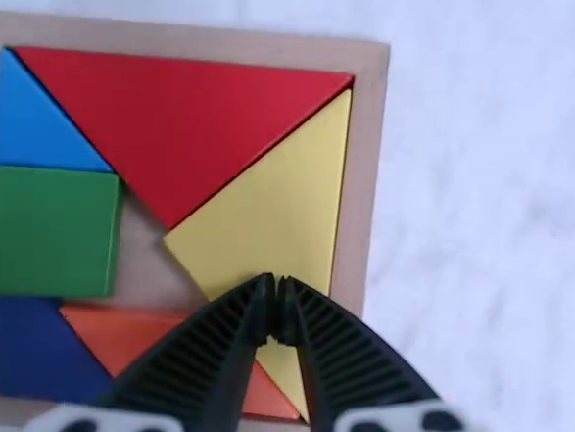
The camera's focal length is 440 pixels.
- How far away does the surface at column 220, row 271 sit from the point where this was shot?
- 12.7 centimetres.
- Between the wooden tray seen at column 372, row 164 and the yellow triangle seen at column 275, row 209, what's the distance?
- 3.1 centimetres.
- What's the camera depth reading for the wooden tray seen at column 372, row 164?
- 12.8 centimetres.
- Estimate the distance that separates the surface at column 25, row 280 and the surface at column 2, row 64.
- 6.2 centimetres.
- what is distance between the surface at column 562, row 358 and the surface at column 123, row 82
- 15.2 centimetres.
- Can you tell how far the yellow triangle seen at column 275, row 209 is from the camera?
- 12.6 centimetres.
- How much distance separates the camera from the surface at column 44, row 390?
- 12.8 centimetres.
- Report the depth value at the surface at column 167, row 375.
- 9.0 centimetres.
